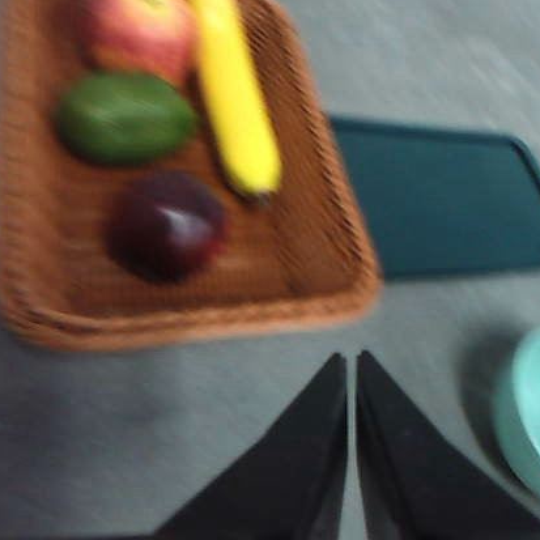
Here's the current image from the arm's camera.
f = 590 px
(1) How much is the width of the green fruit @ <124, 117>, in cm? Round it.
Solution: 5
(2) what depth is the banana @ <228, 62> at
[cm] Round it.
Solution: 41
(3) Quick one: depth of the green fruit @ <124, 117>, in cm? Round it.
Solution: 34
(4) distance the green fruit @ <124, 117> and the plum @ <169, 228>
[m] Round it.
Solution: 0.08
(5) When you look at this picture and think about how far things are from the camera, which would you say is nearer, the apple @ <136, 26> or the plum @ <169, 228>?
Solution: plum
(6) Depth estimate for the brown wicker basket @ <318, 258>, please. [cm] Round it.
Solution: 37
